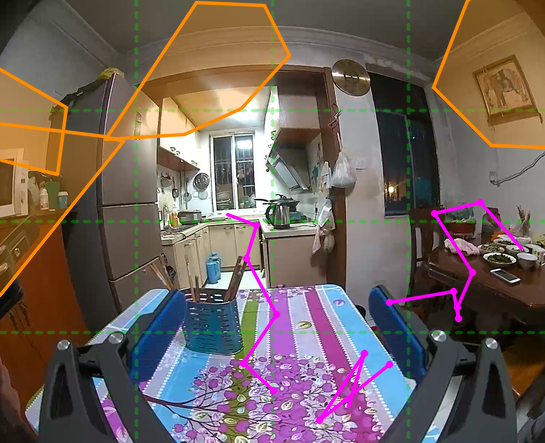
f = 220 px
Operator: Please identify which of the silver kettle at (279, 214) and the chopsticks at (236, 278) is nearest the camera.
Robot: chopsticks
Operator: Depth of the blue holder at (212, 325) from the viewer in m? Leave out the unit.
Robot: 0.43
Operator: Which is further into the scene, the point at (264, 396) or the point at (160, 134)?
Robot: point at (160, 134)
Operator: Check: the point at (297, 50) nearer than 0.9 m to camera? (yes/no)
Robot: no
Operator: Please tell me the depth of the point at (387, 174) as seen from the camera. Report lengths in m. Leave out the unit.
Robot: 1.65
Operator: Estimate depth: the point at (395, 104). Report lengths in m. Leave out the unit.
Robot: 1.65
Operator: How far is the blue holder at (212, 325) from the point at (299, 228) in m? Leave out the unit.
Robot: 1.58
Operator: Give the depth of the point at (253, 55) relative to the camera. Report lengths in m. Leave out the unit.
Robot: 1.41
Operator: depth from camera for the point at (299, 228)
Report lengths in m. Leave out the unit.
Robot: 1.95
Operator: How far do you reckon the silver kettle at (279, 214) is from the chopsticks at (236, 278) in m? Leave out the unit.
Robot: 1.58
